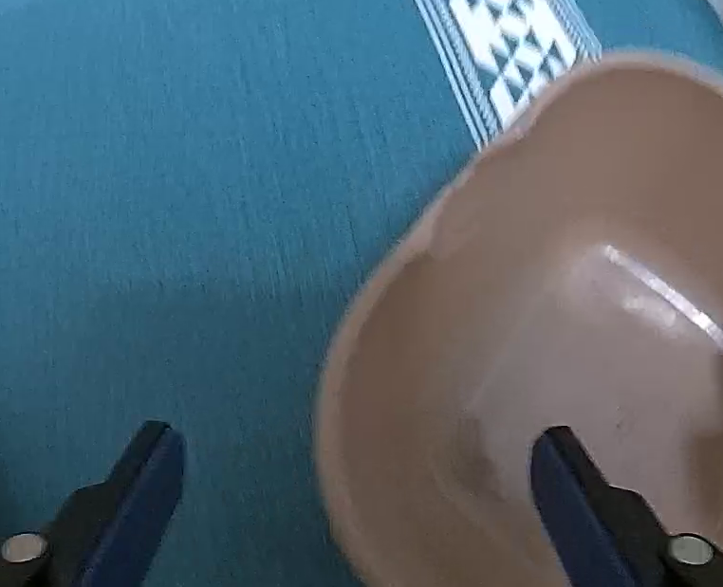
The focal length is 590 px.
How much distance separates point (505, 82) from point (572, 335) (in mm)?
94

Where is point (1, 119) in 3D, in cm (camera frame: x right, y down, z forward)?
(-14.0, -6.8, 18.6)

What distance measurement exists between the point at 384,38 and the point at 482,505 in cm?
16.3

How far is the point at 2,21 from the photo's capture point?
0.198m

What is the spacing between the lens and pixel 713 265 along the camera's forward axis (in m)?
0.166

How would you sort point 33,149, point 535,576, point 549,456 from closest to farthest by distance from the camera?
point 549,456 → point 535,576 → point 33,149

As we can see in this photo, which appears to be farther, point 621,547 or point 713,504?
point 713,504

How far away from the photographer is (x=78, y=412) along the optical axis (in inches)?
6.17

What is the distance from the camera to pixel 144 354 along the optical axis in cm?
16.4

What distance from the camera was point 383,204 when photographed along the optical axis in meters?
0.180

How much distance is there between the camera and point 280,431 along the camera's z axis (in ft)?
0.518

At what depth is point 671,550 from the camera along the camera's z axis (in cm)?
7.2

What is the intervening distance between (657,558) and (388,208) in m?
0.131

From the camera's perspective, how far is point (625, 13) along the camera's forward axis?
208 millimetres

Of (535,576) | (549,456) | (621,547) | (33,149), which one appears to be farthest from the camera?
(33,149)

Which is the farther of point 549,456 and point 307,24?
point 307,24

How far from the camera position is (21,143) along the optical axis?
18.3cm

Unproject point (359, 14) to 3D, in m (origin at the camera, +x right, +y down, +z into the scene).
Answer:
(-0.001, -0.106, 0.202)

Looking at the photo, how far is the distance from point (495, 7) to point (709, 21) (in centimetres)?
11.0

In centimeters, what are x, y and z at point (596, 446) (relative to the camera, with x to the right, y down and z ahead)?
(7.0, 4.5, 15.8)

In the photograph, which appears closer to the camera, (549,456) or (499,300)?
(549,456)

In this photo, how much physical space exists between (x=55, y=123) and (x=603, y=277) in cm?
19.9

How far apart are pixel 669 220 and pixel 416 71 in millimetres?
101
